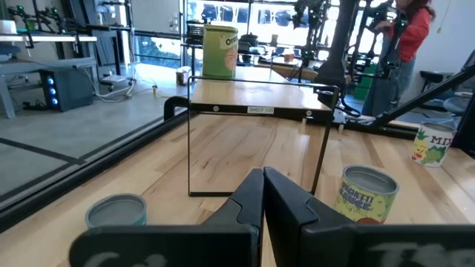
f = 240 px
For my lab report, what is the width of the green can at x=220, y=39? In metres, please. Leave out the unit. 0.062
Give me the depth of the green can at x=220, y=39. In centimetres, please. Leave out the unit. 42.5
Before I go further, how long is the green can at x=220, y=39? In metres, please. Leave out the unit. 0.089
